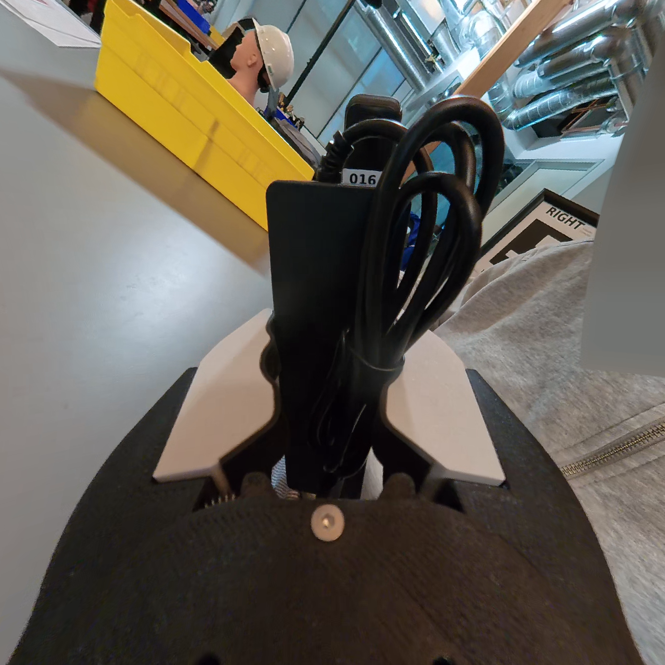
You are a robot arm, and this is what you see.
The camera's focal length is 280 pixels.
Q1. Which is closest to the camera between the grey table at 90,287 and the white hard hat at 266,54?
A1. The grey table.

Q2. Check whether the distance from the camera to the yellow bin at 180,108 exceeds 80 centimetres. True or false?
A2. False.

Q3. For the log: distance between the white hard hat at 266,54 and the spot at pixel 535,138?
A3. Around 380.5 centimetres.

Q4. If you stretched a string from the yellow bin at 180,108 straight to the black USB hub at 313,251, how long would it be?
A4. Around 41.6 centimetres.

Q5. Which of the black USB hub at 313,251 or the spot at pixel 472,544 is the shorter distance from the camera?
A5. The spot at pixel 472,544.

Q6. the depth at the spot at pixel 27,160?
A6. Around 20.5 centimetres.

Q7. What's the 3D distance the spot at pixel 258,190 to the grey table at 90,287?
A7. Around 30.3 centimetres.

